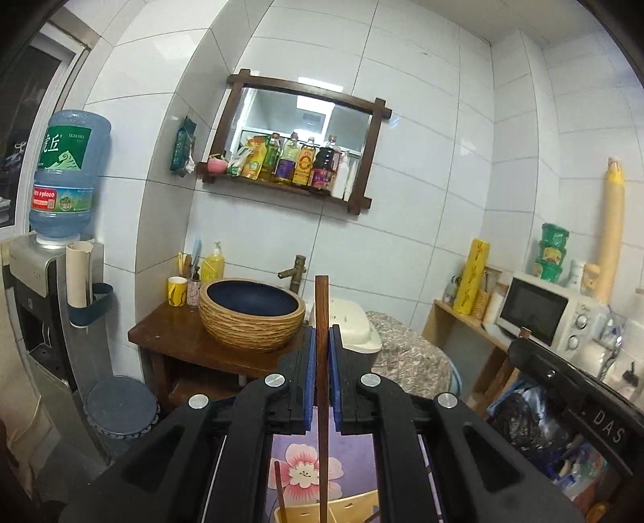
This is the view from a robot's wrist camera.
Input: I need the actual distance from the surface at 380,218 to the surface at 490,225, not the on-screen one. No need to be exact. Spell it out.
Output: twenty-five inches
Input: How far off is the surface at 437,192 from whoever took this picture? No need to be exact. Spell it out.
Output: forty-four inches
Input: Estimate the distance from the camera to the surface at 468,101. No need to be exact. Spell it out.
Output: forty inches
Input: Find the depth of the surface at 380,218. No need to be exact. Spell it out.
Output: forty-four inches
